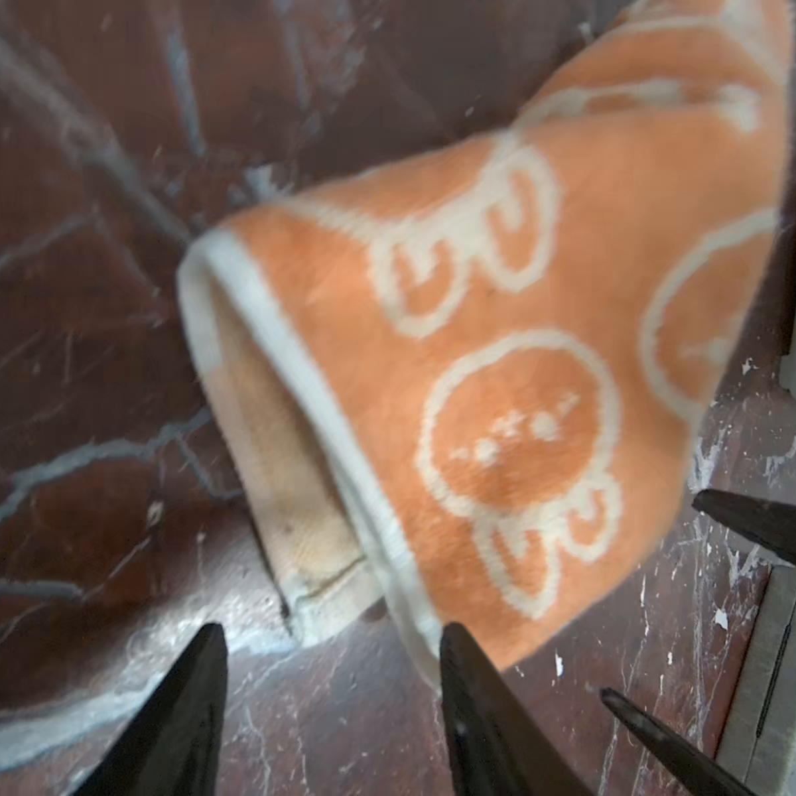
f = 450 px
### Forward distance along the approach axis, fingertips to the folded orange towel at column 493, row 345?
3.1 centimetres

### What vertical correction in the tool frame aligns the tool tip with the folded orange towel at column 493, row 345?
up by 5.3 centimetres

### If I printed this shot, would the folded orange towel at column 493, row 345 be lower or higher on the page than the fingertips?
higher

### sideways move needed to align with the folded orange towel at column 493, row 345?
right by 3.6 centimetres

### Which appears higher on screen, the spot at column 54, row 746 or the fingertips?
the fingertips

